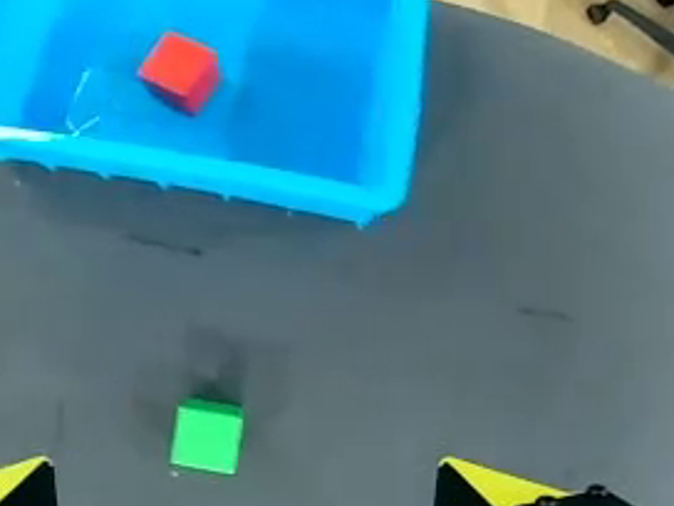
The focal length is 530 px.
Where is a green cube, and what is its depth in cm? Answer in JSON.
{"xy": [206, 442], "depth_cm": 23.6}
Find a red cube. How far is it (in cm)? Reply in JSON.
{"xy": [184, 70], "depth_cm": 24.5}
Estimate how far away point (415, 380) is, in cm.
26.4
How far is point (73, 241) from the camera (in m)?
0.273
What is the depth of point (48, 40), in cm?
27.9
